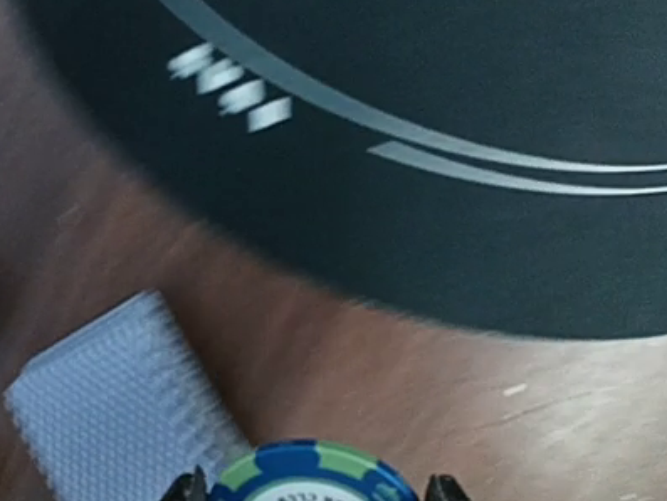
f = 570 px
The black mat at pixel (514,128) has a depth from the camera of 15.9 centimeters.
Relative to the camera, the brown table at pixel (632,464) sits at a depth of 16.5 centimeters.
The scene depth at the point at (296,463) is 8.5 centimeters.
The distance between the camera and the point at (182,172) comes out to 17.4 centimeters.
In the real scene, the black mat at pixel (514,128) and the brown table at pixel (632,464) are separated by 11.9 centimeters, point to point.
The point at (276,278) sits 17.5 centimeters from the camera.
